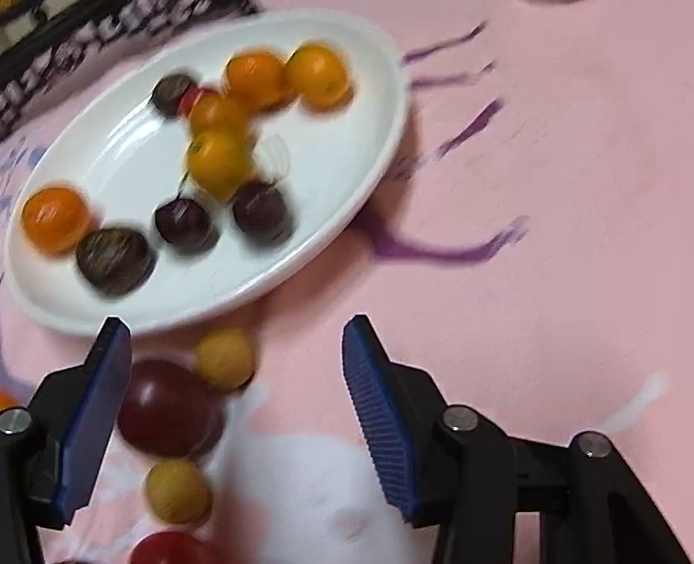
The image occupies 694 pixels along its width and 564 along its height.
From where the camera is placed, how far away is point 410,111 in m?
0.25

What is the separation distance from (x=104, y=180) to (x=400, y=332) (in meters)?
0.23

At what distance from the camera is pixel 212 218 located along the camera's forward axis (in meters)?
0.24

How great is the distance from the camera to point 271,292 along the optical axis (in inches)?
8.26

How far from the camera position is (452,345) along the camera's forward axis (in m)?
0.17

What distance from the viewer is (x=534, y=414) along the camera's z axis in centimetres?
15.1

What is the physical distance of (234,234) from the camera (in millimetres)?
230

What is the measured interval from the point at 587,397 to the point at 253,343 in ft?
0.44

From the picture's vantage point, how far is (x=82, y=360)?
0.22 metres

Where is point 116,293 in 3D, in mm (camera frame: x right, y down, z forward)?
(-112, 8, 217)

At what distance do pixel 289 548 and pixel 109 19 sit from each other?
46.5cm

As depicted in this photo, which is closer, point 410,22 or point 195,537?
point 195,537

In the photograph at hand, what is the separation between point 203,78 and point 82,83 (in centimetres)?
21.5

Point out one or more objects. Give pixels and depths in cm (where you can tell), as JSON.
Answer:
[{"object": "plum", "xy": [169, 408], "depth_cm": 15.8}, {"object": "plate", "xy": [348, 197]}]

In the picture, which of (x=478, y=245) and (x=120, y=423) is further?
(x=478, y=245)

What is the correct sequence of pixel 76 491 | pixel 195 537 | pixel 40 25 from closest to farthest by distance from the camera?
1. pixel 76 491
2. pixel 195 537
3. pixel 40 25

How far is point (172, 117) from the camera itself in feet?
1.00

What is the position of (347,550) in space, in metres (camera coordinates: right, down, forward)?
(0.005, 0.090, 0.143)
